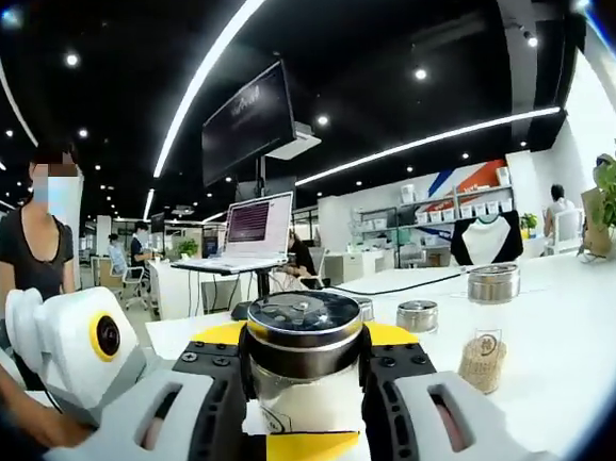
Query: Find the distance between the spot at (141,364) and the camera.
Result: The depth is 0.3 ft.
Query: Depth reading at the spot at (331,243)?
Result: It's roughly 20.4 ft from the lens.
Query: Let me know the depth of the spot at (353,207).
Result: About 19.9 ft.
